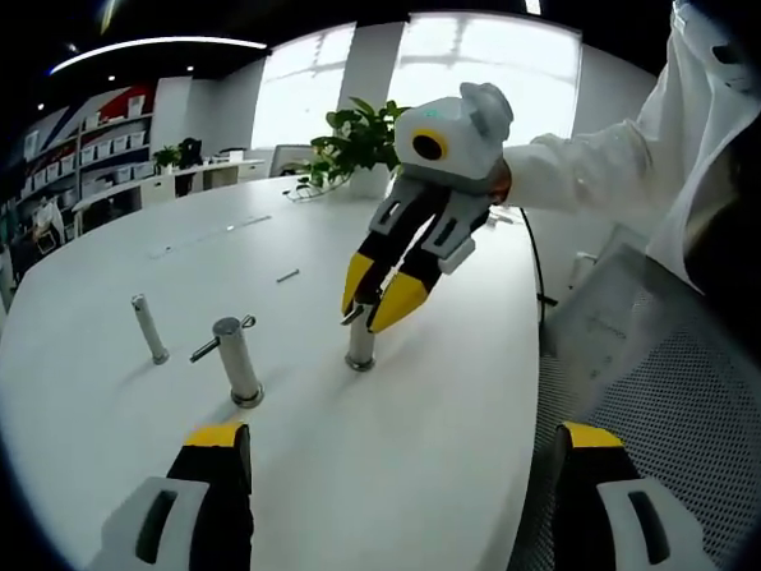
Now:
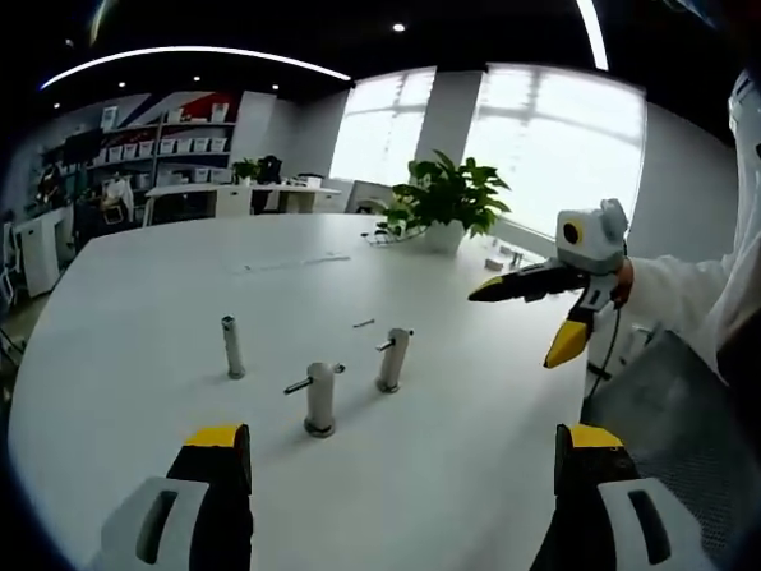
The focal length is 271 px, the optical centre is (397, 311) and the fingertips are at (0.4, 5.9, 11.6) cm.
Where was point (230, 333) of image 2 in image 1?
[142, 313]
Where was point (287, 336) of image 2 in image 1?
[209, 306]
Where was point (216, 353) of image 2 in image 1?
[139, 341]
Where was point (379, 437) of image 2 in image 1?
[315, 394]
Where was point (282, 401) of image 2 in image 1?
[206, 376]
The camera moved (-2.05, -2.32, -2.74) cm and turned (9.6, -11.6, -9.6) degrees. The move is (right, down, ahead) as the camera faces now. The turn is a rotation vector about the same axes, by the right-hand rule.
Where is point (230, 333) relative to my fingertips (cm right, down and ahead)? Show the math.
Match in image 1: (142, 313)
Lens distortion: too large to triangulate
Estimated depth: about 20.7 cm
Right of the camera: about -14.9 cm
Down from the camera: about 2.0 cm
From the fingertips = (right, down, depth) - fingertips = (-14.9, 2.0, 20.7) - (0.4, 5.9, 11.6) = (-15.3, -3.9, 9.1) cm
Between the fingers? no
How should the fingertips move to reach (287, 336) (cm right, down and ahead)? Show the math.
Match in image 1: (209, 306)
Lens distortion: too large to triangulate
Estimated depth: about 31.3 cm
Right of the camera: about -13.5 cm
Down from the camera: about 3.1 cm
From the fingertips = (right, down, depth) - fingertips = (-13.5, 3.1, 31.3) - (0.4, 5.9, 11.6) = (-13.9, -2.8, 19.7) cm
Between the fingers? no
